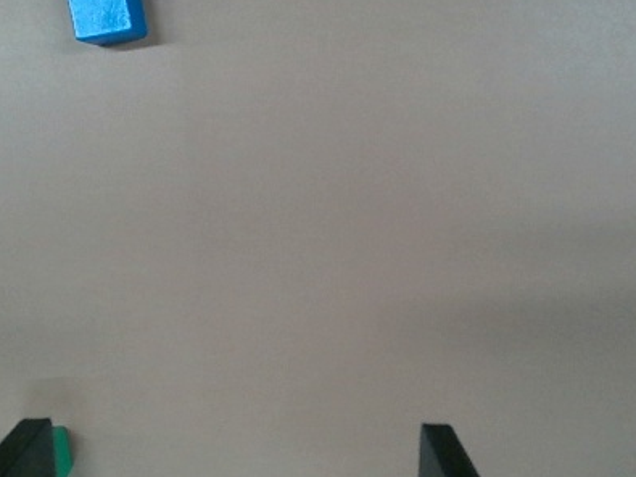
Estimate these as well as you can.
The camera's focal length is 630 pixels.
Is the blue block leftward or rightward of the gripper?
Left, I think.
How big a vertical shift, in the tool frame, aims the gripper at the blue block?
Move 7.3 in up.
Forward gap along the gripper's axis between gripper tips and the blue block?
The blue block is 14.4 in ahead.
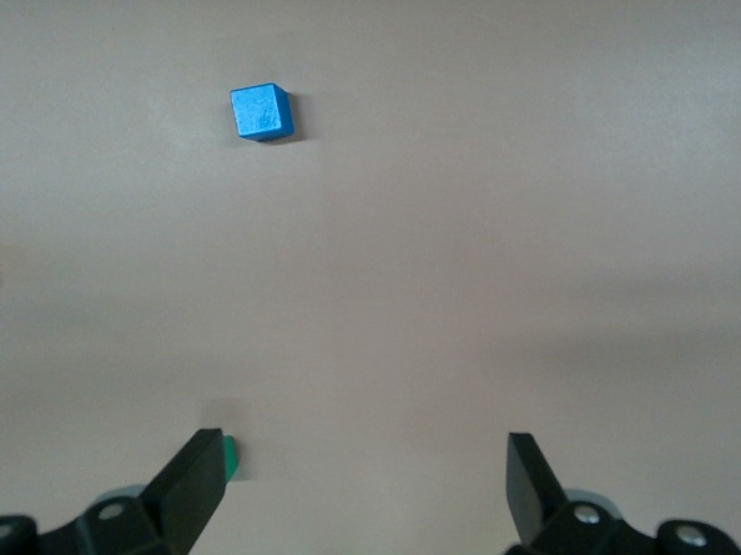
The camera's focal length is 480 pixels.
Is the blue block leftward or rightward of the gripper?
Left, I think.
How big a vertical shift, in the tool frame, aims the gripper at the blue block?
Move 7.3 in up.
Forward gap along the gripper's axis between gripper tips and the blue block?
The blue block is 14.4 in ahead.
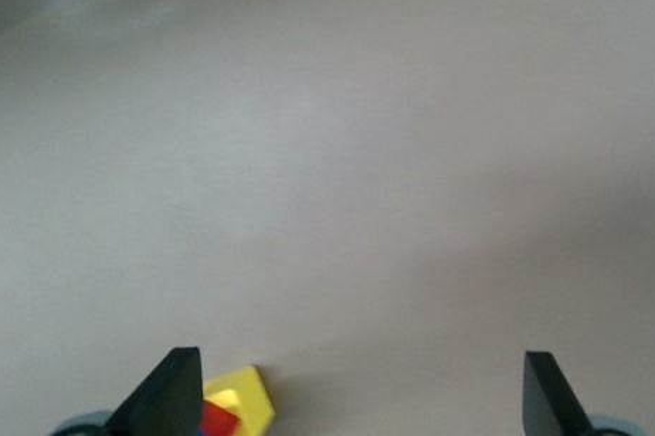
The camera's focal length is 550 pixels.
Is the red block near x=220, y=425 leftward or rightward of the gripper?
Left, I think.
How big a vertical shift, in the tool frame, aims the gripper at the yellow block near x=238, y=391?
Move 6.2 in down.
Forward gap along the gripper's axis between gripper tips and the red block near x=220, y=425?
The red block near x=220, y=425 is 9.6 in ahead.
